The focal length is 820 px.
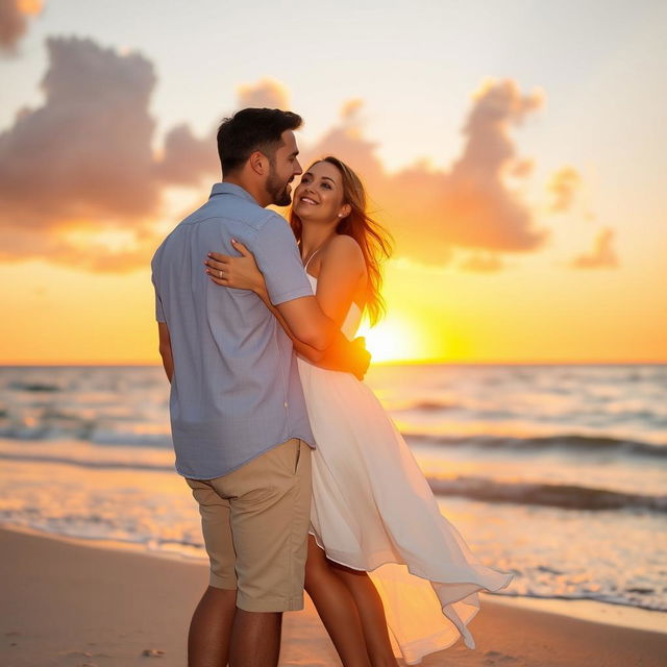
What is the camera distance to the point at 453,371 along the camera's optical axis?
52.0 m

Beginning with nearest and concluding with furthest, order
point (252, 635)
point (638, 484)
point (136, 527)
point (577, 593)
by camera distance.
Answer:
1. point (252, 635)
2. point (577, 593)
3. point (136, 527)
4. point (638, 484)

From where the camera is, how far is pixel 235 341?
8.44ft

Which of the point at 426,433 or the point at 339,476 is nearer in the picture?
the point at 339,476

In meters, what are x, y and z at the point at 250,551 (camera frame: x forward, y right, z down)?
(2.67, -0.27, 0.71)

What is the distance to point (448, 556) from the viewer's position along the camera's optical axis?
3.22 m

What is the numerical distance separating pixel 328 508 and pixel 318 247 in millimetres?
1142

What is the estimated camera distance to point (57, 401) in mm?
35094

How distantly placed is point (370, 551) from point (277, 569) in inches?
27.2

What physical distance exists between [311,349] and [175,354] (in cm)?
45

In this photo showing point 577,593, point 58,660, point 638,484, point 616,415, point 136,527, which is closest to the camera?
point 58,660

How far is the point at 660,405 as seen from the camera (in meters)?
28.0

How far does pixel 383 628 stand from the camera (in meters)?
3.27

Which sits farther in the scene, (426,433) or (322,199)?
(426,433)

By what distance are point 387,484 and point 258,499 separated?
78 cm

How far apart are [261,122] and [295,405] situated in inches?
37.4

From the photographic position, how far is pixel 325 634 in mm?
4641

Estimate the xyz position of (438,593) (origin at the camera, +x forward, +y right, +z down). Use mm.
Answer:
(3262, 418, 1037)

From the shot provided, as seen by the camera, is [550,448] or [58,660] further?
[550,448]

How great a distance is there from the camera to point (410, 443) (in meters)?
17.9

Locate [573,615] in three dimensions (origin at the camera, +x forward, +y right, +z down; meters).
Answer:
(5.18, 1.52, 1.78)

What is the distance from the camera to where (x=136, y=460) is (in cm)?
1432

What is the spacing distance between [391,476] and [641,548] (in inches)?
197
